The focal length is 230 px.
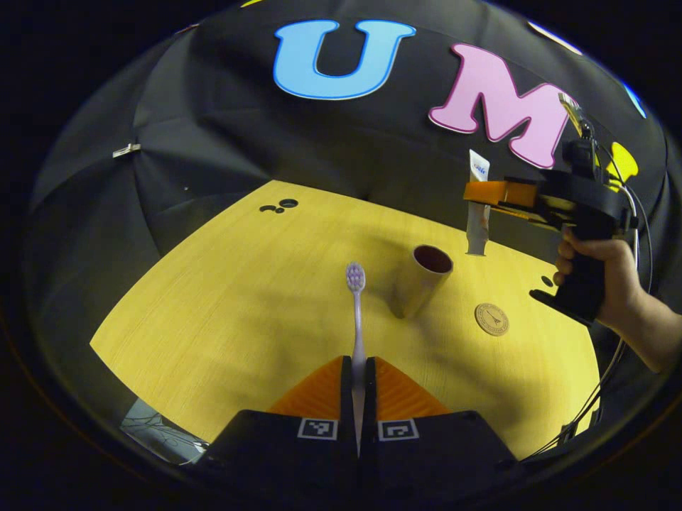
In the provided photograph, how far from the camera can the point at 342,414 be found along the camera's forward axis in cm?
7.5

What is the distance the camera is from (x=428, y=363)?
0.972 ft

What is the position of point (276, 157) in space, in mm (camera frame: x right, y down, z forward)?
(-201, -336, 618)

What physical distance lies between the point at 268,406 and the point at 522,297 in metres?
0.612

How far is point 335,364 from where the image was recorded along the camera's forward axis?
0.412 feet

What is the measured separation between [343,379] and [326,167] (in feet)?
2.049

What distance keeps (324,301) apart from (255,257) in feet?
0.559

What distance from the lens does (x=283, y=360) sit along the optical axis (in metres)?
0.277

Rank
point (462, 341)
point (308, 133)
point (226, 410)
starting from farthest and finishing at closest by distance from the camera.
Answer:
point (308, 133) > point (462, 341) > point (226, 410)

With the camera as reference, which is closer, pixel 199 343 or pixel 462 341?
pixel 199 343

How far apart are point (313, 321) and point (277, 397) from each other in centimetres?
14.7

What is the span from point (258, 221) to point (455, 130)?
53.7 centimetres

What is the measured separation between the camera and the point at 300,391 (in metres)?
0.095

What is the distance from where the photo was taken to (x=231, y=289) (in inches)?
14.03

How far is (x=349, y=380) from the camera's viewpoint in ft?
0.351

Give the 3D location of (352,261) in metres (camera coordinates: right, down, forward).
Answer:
(0.024, 0.014, 0.467)

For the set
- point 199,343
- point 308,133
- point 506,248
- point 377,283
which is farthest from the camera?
point 506,248

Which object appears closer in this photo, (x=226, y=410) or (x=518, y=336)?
(x=226, y=410)

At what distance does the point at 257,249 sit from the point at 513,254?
0.769 meters

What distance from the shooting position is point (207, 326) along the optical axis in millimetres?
289

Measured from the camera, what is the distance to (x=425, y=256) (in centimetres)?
38.8

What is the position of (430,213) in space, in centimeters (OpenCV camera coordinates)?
(26.6, -14.4, 63.7)
